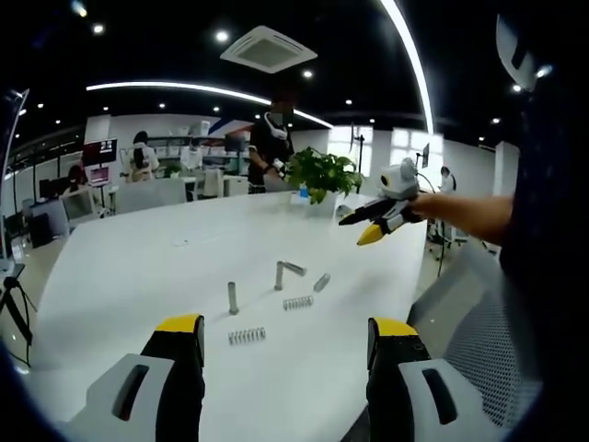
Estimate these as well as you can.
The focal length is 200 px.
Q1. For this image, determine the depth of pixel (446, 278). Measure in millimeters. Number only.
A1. 267

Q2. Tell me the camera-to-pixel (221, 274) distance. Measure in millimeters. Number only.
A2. 393

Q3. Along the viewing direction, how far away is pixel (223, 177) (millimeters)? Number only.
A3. 2898

